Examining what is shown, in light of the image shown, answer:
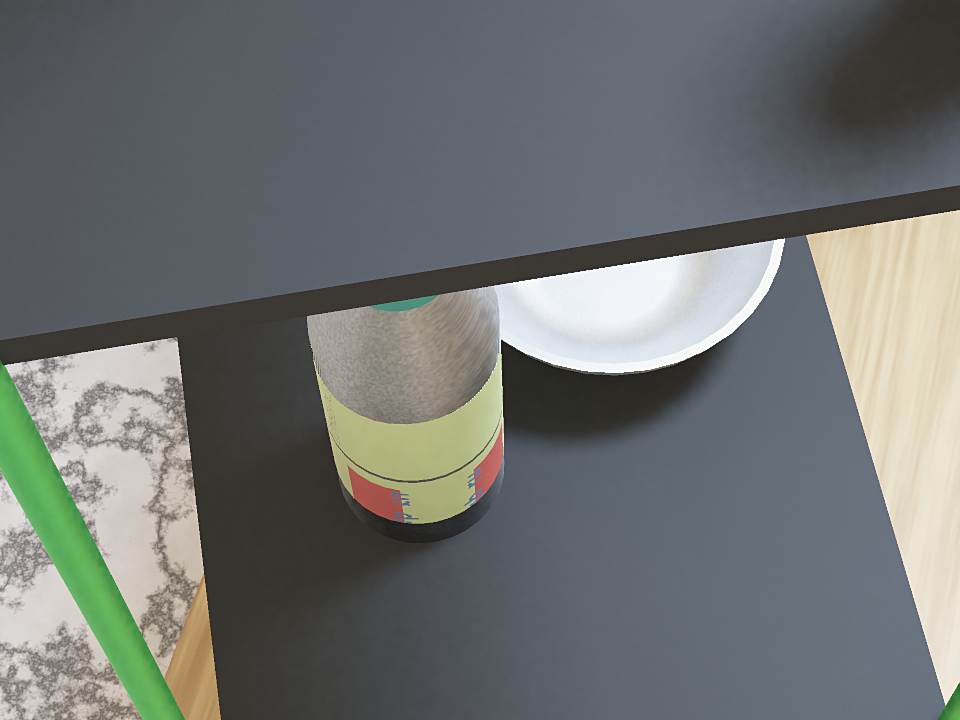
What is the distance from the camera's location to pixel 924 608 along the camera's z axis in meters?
0.896

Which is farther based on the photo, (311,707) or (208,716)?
(208,716)

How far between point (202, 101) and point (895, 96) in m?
0.107

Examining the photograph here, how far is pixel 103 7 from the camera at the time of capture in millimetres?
314

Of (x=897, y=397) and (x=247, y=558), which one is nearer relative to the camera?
(x=247, y=558)

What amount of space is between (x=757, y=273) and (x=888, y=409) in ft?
1.192

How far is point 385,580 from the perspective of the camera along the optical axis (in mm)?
584

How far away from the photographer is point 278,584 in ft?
1.916

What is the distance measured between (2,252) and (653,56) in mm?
104

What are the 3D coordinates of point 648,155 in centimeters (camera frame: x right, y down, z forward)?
(2.6, -3.1, 29.8)

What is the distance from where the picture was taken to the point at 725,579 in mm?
581

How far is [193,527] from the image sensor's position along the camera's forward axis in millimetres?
1891

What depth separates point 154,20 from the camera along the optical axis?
0.312 metres

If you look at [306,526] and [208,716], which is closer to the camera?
[306,526]

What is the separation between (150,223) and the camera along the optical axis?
0.294 m

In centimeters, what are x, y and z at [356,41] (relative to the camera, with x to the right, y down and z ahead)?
(-2.0, -5.0, 31.0)

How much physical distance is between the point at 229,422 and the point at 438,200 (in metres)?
0.326

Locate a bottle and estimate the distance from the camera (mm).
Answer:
(415,410), 511 mm
